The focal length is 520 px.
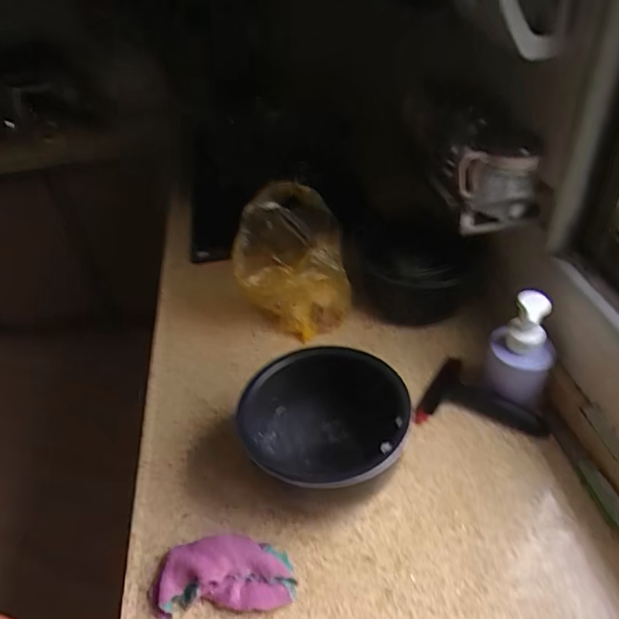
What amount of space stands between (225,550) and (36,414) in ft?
5.84

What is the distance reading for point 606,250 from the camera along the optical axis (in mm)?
654

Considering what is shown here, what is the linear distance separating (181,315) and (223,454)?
1.088ft

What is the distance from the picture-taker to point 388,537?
616 millimetres

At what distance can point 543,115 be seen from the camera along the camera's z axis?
0.67 m

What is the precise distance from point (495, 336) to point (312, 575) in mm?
392

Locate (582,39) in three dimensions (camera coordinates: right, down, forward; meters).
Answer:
(0.312, -0.309, 0.598)

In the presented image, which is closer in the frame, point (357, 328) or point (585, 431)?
point (585, 431)

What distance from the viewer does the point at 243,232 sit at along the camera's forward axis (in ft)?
3.04

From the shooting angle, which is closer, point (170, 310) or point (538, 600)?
point (538, 600)

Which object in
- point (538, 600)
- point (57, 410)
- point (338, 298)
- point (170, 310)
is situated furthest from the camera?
point (57, 410)

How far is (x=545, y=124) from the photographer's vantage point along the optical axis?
66.8 cm

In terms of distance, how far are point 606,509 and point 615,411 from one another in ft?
0.37

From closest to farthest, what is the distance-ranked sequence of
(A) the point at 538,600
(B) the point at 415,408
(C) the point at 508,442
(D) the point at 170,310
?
(A) the point at 538,600, (C) the point at 508,442, (B) the point at 415,408, (D) the point at 170,310

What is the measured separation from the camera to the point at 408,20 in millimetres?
735

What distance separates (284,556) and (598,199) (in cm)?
56.6

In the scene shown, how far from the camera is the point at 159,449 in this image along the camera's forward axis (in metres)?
0.74

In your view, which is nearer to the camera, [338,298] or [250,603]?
[250,603]

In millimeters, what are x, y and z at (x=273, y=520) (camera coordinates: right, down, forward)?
(-44, 259, 643)

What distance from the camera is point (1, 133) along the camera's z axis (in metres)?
1.72

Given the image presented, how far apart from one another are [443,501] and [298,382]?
23.7cm

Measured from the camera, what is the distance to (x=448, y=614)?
550 mm

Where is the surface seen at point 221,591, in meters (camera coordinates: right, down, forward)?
(-0.095, 0.304, 0.565)
